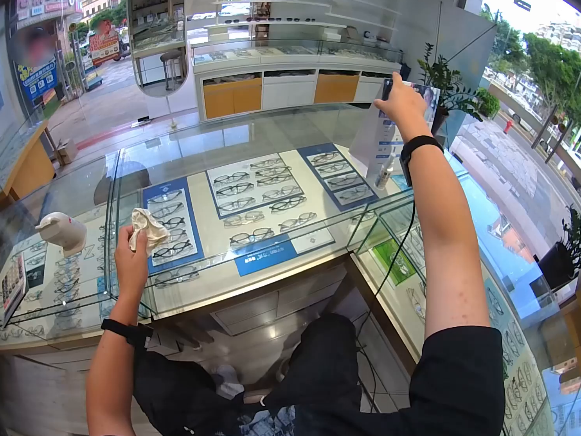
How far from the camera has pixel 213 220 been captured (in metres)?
0.775

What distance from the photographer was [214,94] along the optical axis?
1.978 m

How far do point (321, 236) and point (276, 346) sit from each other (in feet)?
2.362

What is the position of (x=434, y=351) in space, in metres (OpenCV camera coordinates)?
(0.159, 0.150, 0.202)

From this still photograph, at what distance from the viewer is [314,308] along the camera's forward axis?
127.3 cm

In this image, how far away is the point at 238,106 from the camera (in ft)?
7.214

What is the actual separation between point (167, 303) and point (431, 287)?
641 mm

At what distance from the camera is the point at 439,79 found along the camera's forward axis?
5.779 feet

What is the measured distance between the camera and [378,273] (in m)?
0.703

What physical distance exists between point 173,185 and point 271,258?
48.6 centimetres

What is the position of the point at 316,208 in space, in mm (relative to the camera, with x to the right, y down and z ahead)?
(92, -34, 833)

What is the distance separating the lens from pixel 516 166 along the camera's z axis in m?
3.573

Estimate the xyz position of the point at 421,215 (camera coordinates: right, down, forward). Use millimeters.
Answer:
(200, -3, 329)

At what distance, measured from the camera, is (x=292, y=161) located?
3.207 ft

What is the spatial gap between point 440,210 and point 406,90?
0.898ft

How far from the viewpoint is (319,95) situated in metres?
2.491

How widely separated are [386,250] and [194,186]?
73.3 centimetres
